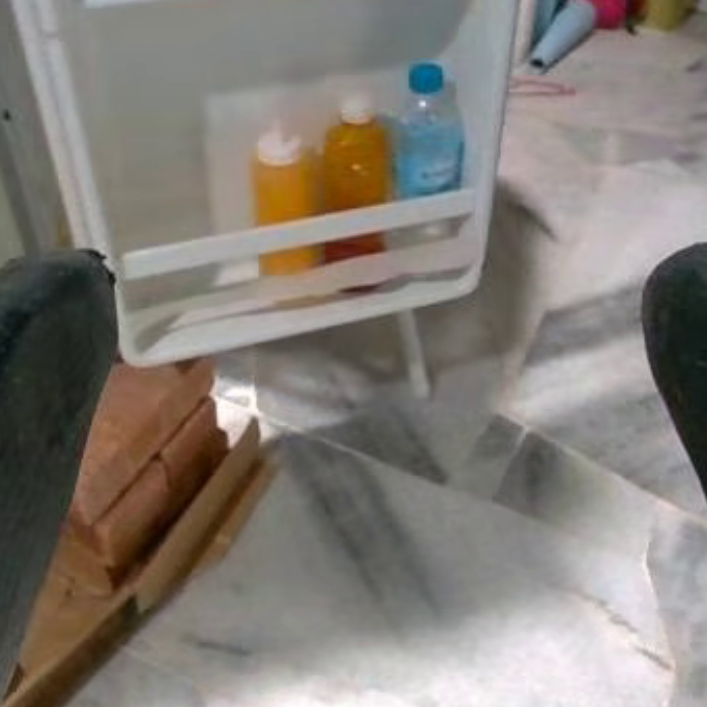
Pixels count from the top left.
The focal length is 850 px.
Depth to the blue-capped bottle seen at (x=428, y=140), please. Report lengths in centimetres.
73.2 centimetres.
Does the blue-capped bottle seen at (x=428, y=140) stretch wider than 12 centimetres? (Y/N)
N.
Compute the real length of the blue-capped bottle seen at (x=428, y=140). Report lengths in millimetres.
118 millimetres.
